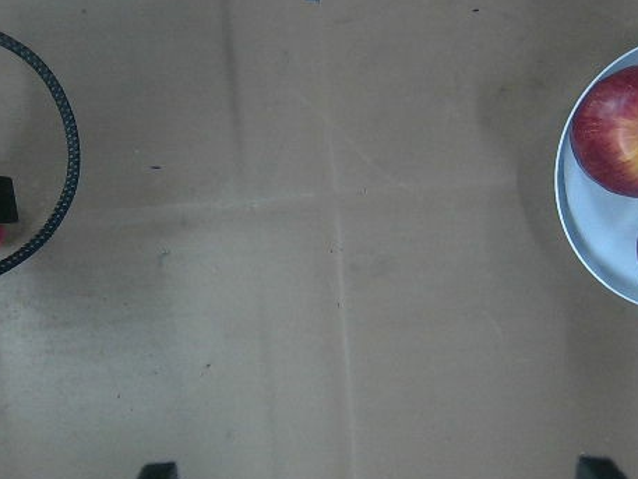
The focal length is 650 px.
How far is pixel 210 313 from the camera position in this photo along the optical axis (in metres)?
0.446

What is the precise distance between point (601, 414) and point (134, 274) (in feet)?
1.111

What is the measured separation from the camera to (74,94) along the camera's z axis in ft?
1.424

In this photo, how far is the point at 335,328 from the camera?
44.6 centimetres

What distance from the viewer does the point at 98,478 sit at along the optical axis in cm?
45.7

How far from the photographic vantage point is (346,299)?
44.4 centimetres

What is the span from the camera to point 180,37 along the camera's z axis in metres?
0.430

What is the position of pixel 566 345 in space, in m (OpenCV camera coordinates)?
(0.171, 0.074, 0.445)

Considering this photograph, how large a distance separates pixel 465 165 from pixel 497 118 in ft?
0.125

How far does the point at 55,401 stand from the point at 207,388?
10.7cm

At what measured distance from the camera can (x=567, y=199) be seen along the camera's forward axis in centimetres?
42.3

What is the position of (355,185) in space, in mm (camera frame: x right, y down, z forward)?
(25, -37, 437)

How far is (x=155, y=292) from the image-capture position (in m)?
0.445

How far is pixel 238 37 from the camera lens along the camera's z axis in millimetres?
429

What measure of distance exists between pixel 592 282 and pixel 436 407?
13.8cm

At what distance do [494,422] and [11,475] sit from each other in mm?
342

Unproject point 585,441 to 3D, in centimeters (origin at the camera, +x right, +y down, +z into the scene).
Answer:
(18.8, 14.3, 45.1)

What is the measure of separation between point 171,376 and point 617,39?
379mm
